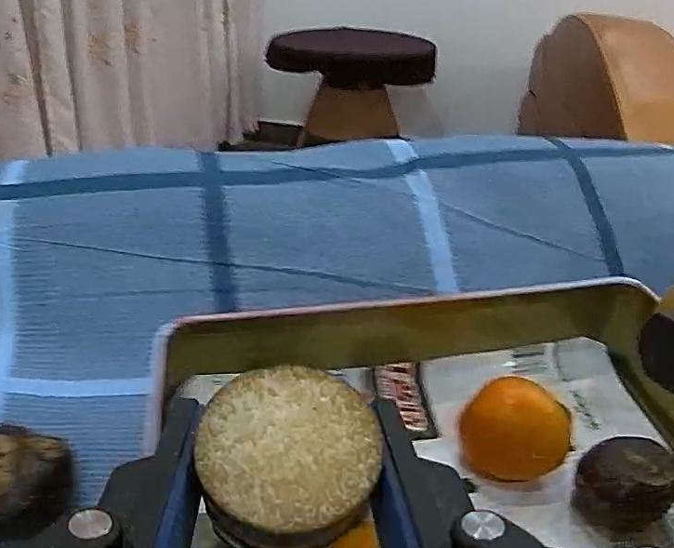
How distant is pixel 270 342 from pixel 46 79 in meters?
1.338

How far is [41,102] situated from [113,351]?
129.5 cm

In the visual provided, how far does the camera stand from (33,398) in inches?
8.18

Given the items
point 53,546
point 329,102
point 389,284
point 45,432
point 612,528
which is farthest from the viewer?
point 329,102

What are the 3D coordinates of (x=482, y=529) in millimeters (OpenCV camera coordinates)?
(22, 38, 78)

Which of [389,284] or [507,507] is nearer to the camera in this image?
[507,507]

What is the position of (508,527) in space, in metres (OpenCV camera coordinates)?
(0.027, 0.038, 0.078)

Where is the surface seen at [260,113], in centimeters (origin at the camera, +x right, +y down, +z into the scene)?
(-34.5, -74.0, 256.6)

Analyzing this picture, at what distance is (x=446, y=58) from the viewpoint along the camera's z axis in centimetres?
232.5

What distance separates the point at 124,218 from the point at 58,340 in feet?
0.218

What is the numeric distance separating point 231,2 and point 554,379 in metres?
2.204

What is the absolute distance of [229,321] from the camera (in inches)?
7.68

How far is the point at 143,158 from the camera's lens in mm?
279

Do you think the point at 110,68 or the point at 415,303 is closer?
the point at 415,303

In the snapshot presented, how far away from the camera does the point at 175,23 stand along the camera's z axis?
71.11 inches

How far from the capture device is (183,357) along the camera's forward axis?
195 mm

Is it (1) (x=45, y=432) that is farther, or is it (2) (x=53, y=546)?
(1) (x=45, y=432)

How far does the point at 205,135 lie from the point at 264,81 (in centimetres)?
51.7

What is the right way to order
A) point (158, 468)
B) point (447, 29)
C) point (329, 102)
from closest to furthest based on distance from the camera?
point (158, 468)
point (329, 102)
point (447, 29)

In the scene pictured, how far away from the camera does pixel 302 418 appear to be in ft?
0.329

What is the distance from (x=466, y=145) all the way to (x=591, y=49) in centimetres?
110.7

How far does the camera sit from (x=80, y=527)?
72mm

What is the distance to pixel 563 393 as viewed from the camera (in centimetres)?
23.1
